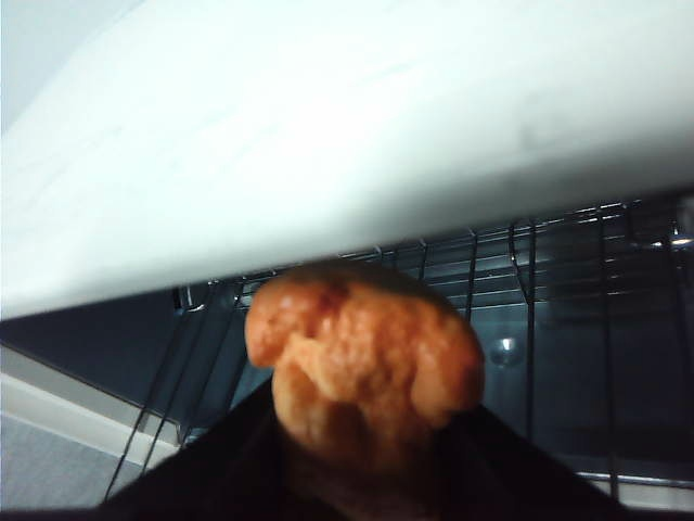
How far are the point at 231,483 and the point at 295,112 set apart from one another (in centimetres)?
5.5

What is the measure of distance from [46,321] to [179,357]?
3.06 inches

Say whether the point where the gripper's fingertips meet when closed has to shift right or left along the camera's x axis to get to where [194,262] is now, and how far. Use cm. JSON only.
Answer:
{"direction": "left", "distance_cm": 2.2}

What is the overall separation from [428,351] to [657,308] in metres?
0.166

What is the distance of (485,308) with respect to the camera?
0.818 feet

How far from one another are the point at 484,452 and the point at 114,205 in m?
0.075

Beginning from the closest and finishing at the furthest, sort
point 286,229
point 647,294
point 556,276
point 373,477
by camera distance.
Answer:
point 286,229, point 373,477, point 647,294, point 556,276

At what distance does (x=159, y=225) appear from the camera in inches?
2.79

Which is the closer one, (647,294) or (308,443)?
(308,443)

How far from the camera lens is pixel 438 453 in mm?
95

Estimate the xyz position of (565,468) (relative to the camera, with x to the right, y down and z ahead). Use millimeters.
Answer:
(32, 32, 76)

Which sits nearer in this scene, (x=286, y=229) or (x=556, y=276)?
(x=286, y=229)

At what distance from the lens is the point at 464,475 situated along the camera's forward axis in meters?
0.084

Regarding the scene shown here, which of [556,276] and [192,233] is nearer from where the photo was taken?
[192,233]

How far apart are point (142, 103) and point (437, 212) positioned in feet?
0.307

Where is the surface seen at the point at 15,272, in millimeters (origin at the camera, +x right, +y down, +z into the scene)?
(-67, 3, 97)

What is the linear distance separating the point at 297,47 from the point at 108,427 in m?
0.250

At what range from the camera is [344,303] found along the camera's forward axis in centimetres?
8.4

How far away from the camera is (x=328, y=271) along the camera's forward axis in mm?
91

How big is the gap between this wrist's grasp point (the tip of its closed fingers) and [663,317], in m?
0.147

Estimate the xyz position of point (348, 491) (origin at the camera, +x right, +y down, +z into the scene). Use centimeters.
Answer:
(-0.1, 3.8, 8.0)

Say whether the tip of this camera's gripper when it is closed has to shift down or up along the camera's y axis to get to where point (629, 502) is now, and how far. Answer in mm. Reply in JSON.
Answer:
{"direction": "down", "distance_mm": 56}

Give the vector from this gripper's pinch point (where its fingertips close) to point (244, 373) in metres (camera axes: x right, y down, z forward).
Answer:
(-0.075, 0.047, 0.202)

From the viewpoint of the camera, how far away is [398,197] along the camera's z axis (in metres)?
0.049

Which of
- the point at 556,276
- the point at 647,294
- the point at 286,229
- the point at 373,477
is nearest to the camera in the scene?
the point at 286,229

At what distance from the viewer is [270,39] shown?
0.288 ft

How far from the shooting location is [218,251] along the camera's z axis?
62mm
